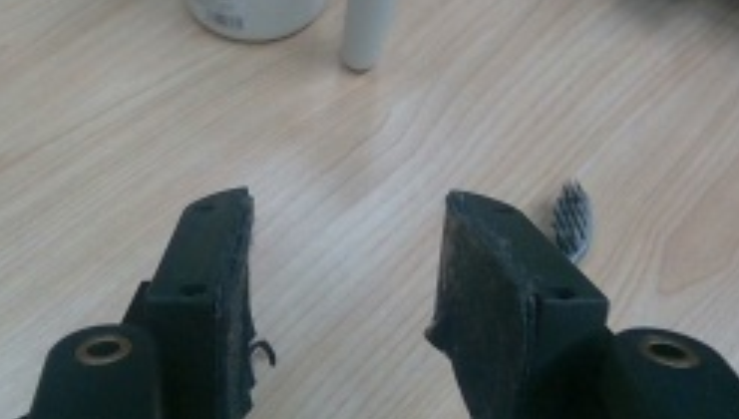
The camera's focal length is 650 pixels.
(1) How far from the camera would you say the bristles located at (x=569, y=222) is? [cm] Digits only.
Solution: 25.7
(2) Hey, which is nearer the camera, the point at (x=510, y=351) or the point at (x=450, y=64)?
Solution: point at (x=510, y=351)
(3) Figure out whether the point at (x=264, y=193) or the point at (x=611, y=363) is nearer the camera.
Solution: point at (x=611, y=363)
